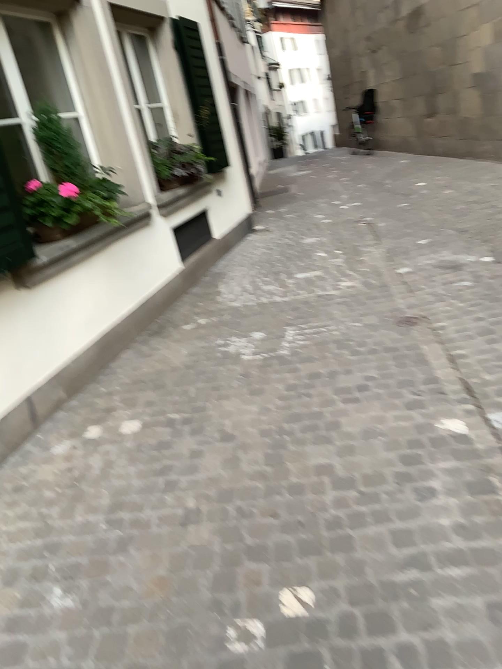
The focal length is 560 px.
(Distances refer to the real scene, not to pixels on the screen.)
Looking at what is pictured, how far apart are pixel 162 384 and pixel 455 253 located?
9.42ft

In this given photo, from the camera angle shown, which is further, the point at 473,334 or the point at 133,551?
the point at 473,334

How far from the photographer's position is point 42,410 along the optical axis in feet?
10.3

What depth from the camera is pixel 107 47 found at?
4.17 meters

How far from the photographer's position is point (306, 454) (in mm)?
2447

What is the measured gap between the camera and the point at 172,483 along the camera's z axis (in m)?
2.40

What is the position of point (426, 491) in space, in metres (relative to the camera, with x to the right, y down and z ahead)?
(0.66, 0.60, 2.10)

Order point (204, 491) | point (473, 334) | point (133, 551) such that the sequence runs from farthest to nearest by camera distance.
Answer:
point (473, 334)
point (204, 491)
point (133, 551)

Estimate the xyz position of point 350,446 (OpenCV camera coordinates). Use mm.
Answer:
(433, 503, 2443)

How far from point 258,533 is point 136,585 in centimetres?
46

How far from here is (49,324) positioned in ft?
10.8

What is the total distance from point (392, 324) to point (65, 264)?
2.13m

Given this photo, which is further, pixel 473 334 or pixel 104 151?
pixel 104 151

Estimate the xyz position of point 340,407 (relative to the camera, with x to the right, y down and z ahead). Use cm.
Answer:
(44, 37, 277)

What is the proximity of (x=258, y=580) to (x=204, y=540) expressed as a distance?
30cm

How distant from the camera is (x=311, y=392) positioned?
2.96m

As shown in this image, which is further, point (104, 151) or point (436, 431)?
point (104, 151)

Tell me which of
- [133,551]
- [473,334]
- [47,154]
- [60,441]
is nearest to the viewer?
[133,551]

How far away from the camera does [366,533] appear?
1949 millimetres

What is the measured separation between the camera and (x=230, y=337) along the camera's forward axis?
3.89 meters

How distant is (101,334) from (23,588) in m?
2.04

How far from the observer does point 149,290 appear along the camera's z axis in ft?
14.8

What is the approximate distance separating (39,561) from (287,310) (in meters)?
2.59
